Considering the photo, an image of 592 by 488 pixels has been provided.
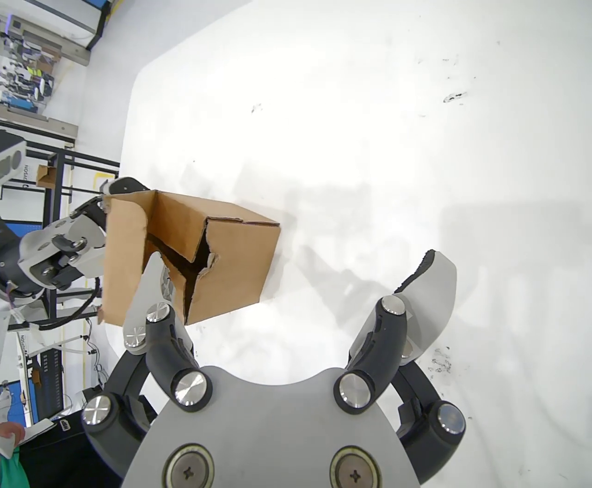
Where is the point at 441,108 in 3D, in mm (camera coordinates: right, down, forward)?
(107, -87, 129)

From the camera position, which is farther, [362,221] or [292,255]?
[292,255]

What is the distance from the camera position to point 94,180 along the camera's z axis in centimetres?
249.6

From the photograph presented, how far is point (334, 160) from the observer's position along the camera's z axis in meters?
0.177

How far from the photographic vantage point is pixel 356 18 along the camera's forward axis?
16.0 centimetres

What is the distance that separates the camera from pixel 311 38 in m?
0.187

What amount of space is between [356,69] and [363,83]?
1.5 centimetres

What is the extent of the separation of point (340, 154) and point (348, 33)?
3.99 inches

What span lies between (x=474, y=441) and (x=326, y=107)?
252 millimetres

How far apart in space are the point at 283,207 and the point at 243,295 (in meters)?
0.088

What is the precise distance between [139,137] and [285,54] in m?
0.336

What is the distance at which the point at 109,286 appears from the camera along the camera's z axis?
0.141 metres

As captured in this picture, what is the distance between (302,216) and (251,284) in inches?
3.04

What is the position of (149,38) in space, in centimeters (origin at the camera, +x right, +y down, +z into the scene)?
(-116.9, -197.9, 197.6)

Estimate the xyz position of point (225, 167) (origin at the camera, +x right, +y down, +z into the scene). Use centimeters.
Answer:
(-6.0, -9.1, 26.1)

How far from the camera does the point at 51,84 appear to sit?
329.0cm

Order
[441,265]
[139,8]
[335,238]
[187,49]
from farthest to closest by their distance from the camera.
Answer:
[139,8] > [187,49] > [335,238] > [441,265]

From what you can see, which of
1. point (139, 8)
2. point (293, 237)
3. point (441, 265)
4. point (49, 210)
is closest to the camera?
point (441, 265)

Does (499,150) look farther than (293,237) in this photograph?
No

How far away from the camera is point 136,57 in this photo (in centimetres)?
214.7

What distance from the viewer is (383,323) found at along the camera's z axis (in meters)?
0.078

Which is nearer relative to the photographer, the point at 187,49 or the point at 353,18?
the point at 353,18

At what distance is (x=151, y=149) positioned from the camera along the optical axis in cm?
38.3
